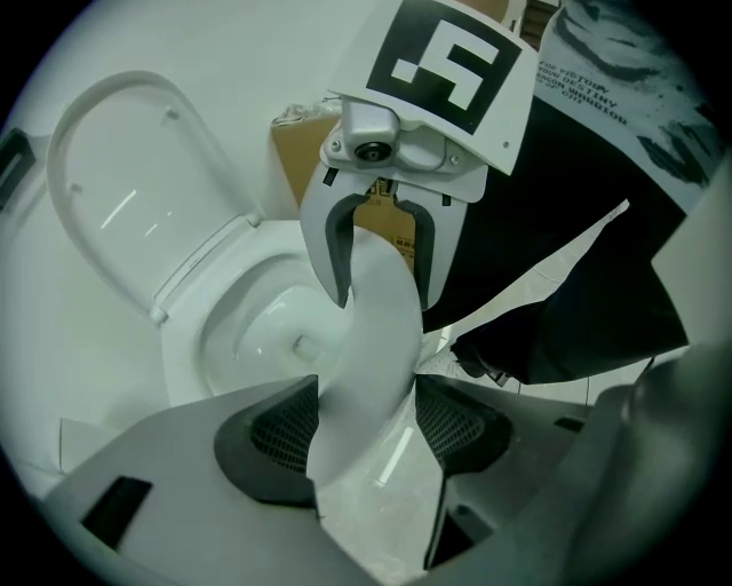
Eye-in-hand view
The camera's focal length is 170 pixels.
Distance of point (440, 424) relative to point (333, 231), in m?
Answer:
It comes to 0.126 metres.
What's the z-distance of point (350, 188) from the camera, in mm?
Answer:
93 millimetres from the camera.
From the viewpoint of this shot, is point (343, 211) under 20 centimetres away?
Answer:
yes
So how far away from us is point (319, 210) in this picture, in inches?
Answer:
Close to 4.1 inches.
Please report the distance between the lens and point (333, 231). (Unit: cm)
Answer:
Approximately 11.3 centimetres.
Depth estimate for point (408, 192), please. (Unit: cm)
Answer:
Its depth is about 9.2 centimetres.
